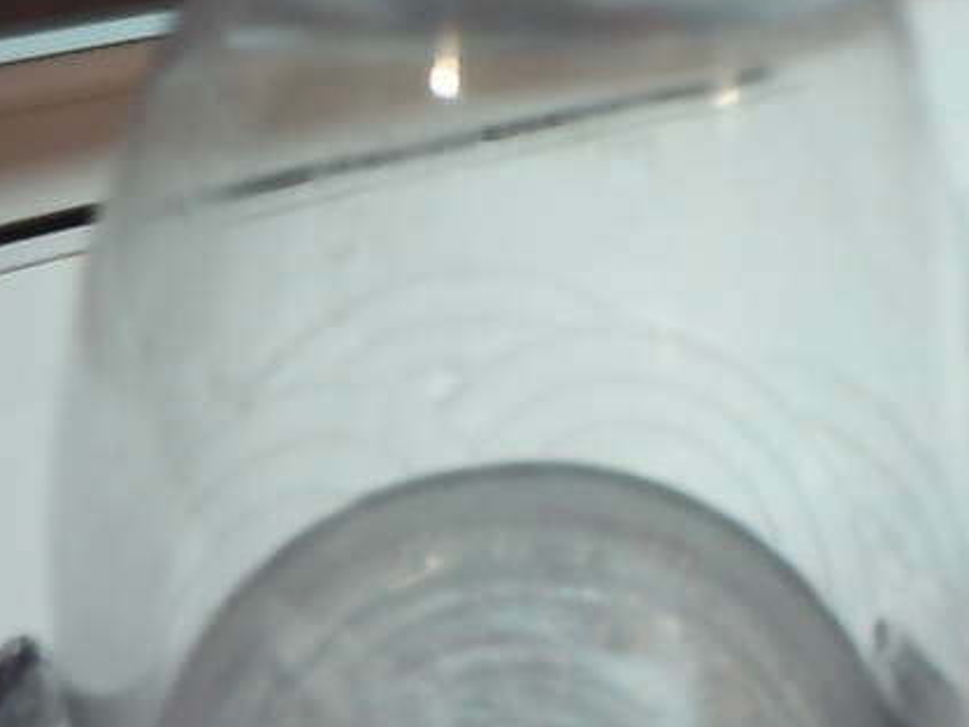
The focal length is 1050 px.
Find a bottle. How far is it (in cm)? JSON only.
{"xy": [528, 451], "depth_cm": 27.7}
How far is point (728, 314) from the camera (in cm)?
33.4
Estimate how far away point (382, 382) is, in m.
0.295
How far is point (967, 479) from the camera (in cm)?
29.0
